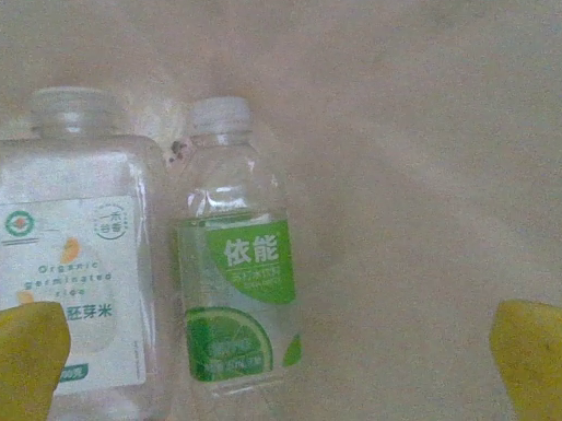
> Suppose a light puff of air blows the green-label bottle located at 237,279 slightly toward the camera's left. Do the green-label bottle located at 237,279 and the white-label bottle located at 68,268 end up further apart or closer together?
closer together
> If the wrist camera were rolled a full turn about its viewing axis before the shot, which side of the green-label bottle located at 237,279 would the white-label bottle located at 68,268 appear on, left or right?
left
